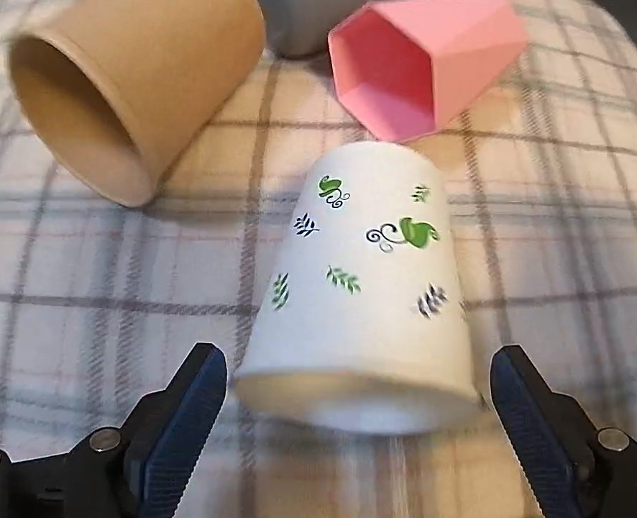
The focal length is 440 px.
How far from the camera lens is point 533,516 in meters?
0.141

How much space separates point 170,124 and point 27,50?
0.076 meters

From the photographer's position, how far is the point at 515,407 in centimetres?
9.2

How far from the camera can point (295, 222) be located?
14.0cm

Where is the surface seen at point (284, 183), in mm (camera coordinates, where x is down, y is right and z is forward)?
(-34, -16, 197)

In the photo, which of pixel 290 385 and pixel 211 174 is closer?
pixel 290 385

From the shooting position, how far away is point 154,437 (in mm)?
76

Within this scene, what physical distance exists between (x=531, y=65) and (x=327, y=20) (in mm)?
150

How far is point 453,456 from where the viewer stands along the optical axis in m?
0.151

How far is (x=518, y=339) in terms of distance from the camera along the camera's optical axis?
173mm

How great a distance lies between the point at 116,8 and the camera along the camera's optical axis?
12.8 cm

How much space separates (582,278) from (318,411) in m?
0.144

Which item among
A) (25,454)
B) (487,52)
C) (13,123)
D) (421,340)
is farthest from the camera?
(13,123)

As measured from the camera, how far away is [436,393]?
0.330 ft

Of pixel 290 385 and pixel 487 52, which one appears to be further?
pixel 487 52

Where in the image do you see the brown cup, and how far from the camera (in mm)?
(136, 75), 129 mm

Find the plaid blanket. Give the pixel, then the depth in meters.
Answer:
[14,291], 0.164 meters

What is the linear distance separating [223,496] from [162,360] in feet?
0.183

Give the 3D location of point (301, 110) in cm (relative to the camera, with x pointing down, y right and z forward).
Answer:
(-7.5, -0.9, 21.5)
